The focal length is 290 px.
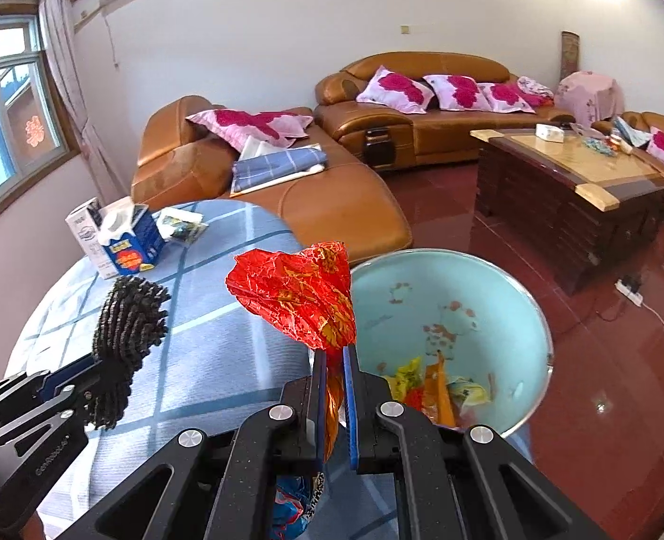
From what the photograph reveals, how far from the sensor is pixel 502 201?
1.197 meters

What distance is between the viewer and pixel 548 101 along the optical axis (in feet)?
5.838

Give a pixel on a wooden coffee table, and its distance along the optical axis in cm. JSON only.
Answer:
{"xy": [569, 184], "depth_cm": 73.9}

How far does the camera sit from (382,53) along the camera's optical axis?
2.068m

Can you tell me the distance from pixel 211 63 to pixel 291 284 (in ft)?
8.549

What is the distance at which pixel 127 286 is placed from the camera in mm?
141

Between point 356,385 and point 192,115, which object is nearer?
point 356,385

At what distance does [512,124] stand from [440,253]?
212.4 cm

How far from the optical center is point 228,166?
1187mm

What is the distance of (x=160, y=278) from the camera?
0.351m

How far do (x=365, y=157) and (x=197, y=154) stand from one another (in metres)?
1.008

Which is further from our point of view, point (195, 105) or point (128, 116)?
point (128, 116)

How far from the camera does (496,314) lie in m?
0.285

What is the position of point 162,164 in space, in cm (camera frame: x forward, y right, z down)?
(103.5, -71.4, -45.6)

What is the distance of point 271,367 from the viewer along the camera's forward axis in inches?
8.44

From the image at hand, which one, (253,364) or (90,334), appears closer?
(253,364)

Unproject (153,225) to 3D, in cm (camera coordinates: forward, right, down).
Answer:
(39.7, -28.1, -7.4)

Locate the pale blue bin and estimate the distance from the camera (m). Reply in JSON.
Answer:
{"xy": [451, 293], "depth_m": 0.328}

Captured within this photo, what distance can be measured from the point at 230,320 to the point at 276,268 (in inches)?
6.52
